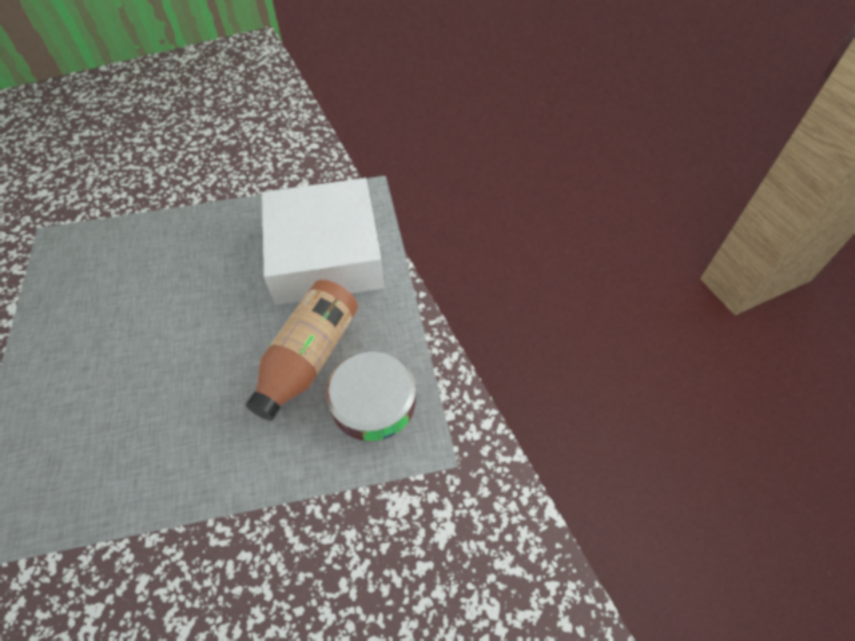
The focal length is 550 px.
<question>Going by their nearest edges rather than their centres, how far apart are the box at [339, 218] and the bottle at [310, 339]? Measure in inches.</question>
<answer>Around 0.3 inches.</answer>
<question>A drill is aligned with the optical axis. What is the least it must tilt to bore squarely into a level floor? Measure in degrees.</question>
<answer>Around 34°.</answer>
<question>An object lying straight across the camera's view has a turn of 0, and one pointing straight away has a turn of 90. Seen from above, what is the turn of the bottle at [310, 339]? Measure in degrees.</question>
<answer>Around 66°.</answer>
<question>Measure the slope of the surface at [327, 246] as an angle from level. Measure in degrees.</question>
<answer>Around 0°.</answer>
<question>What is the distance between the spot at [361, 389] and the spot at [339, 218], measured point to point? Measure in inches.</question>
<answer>Around 8.3 inches.</answer>
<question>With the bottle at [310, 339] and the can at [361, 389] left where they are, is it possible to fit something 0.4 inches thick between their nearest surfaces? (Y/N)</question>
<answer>Y.</answer>
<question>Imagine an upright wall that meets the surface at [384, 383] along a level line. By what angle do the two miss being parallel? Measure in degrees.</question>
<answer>Around 90°.</answer>
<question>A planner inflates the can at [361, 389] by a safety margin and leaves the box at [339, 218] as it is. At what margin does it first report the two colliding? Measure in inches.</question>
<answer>Around 3.9 inches.</answer>
